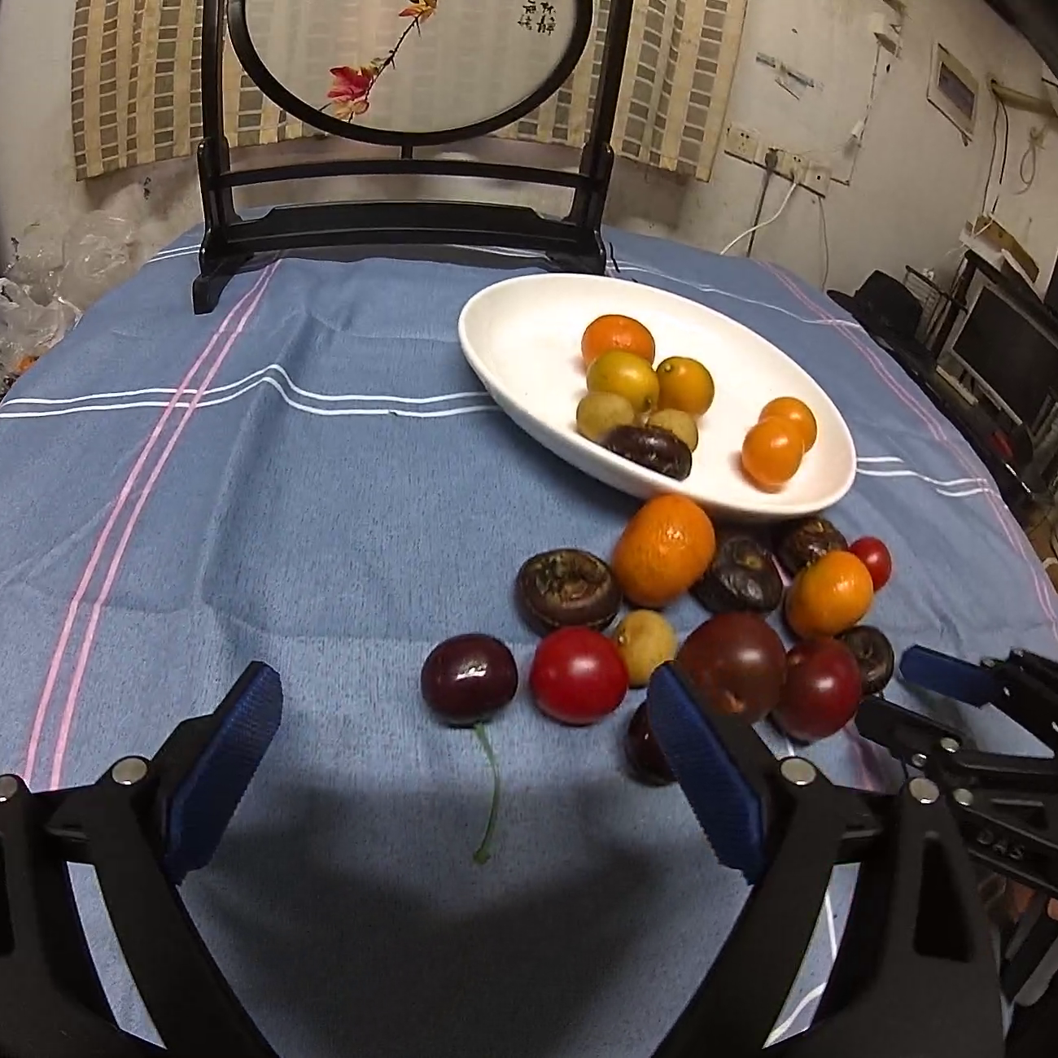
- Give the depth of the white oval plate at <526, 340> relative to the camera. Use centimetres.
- The white oval plate at <526, 340> sits about 30.5 cm away.
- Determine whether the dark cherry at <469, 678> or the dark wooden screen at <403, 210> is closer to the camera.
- It looks like the dark cherry is nearer.
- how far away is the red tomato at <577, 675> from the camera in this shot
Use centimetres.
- I'd estimate 14.4 cm.
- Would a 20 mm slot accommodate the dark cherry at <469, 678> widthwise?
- Nope.
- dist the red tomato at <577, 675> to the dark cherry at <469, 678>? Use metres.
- About 0.033 m, straight-line.
